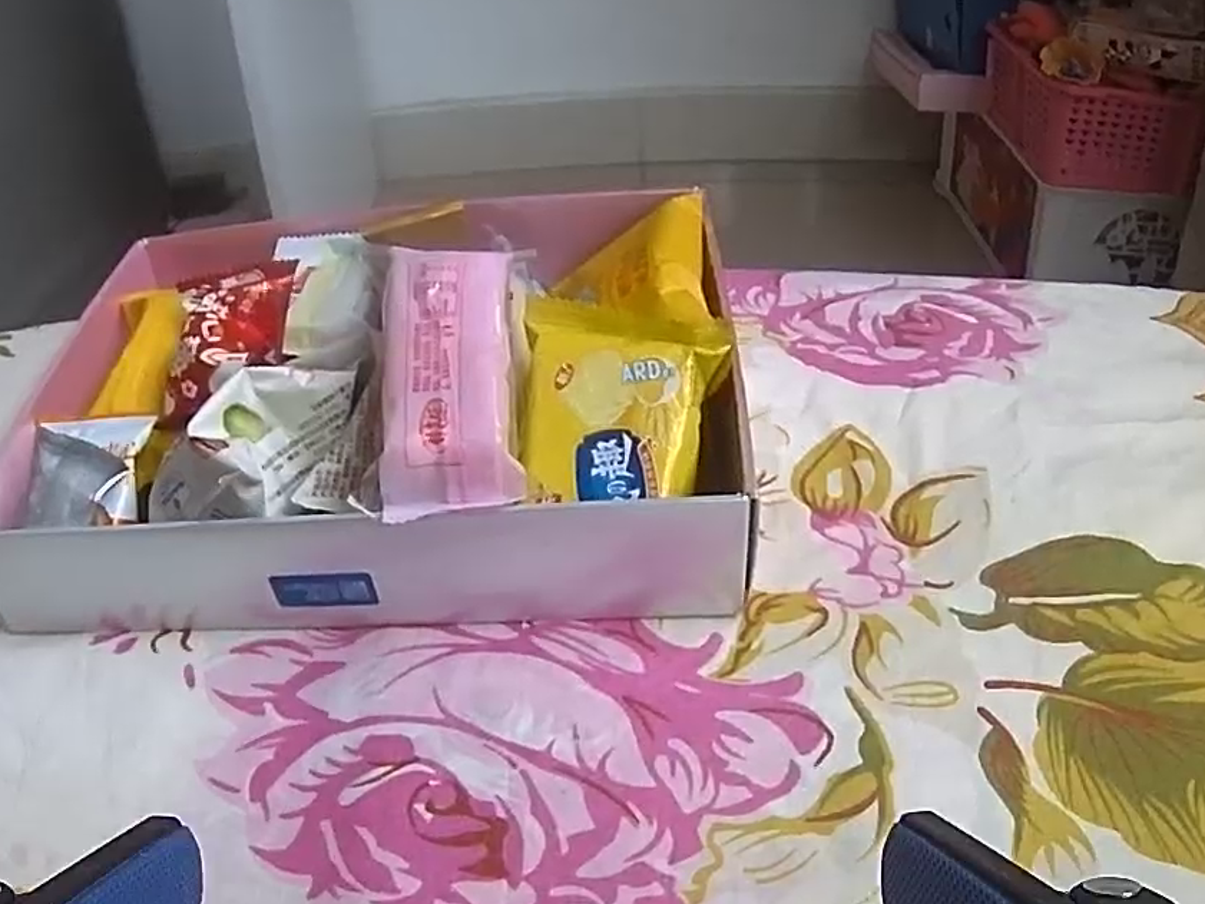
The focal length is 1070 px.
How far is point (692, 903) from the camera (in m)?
0.253
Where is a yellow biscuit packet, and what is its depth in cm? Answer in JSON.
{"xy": [649, 272], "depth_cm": 35.4}
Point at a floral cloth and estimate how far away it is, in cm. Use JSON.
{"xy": [1086, 589], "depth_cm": 31.2}
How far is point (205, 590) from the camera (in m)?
0.317
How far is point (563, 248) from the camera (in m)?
0.437
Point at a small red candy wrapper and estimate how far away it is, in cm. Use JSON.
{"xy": [235, 317], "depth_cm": 35.7}
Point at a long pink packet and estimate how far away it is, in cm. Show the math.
Position in the image: (442, 298)
Opposite edges: (382, 386), (511, 377)
Size in the image = √((511 − 382)² + (386 − 377)²) = 129 px
Physical size ≈ 3.6 cm
Depth = focal length × physical size / size in the image = 1070 × 3.6 / 129 = 29.9 cm
